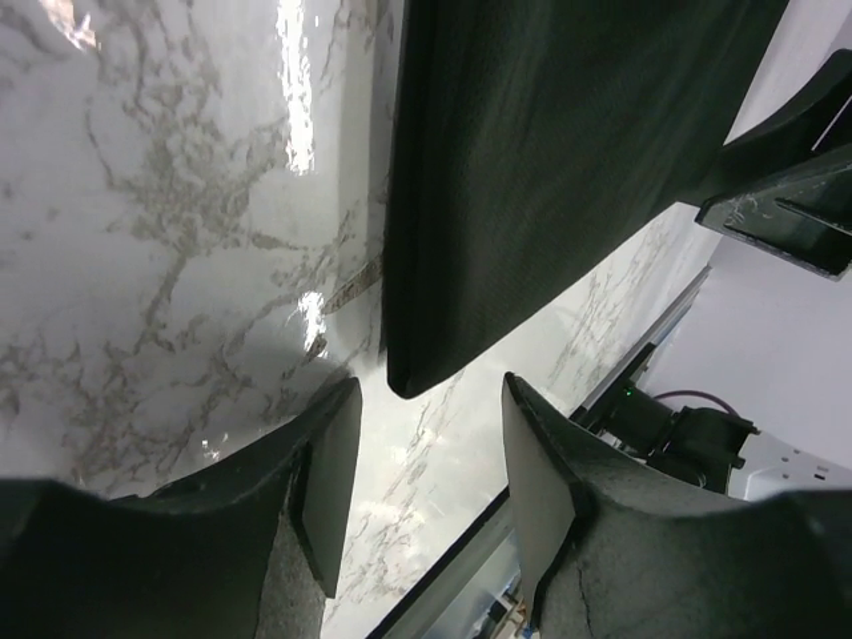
If the gripper were to line up with the black cloth at x=557, y=120, would it shift left or right?
(A) right
(B) left
(A) right
Does the TCP fall short of the black cloth at x=557, y=120 after 4 cm along its heading?
(A) No
(B) Yes
(B) Yes
